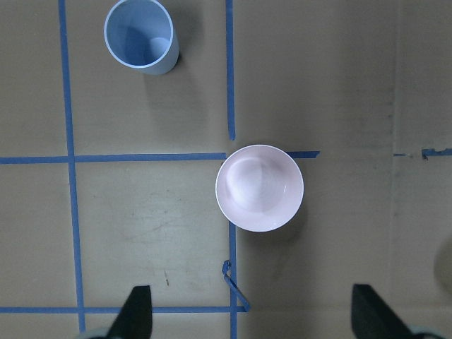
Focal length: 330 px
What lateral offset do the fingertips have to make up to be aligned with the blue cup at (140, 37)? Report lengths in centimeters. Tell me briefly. Roughly 13.2 cm to the left for the blue cup at (140, 37).
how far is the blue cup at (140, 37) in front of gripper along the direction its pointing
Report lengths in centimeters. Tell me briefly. 30.7 cm or so.
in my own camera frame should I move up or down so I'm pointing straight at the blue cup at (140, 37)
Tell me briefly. Needs to go up.
